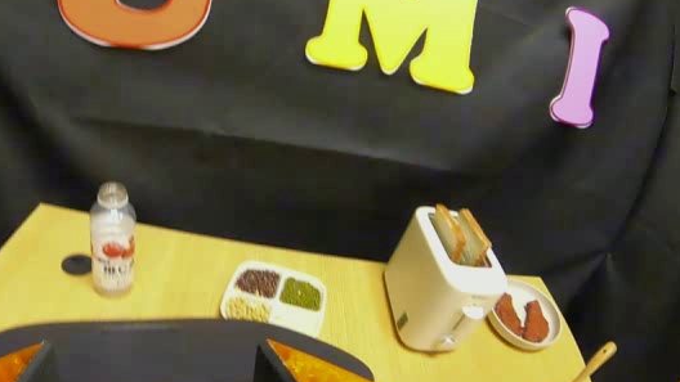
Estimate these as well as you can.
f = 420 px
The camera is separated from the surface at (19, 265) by 0.473m.
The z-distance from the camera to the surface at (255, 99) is 0.704m.
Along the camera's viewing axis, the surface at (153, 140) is 0.679m out.
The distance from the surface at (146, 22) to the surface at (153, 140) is 0.247m.
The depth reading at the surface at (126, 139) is 0.665m.
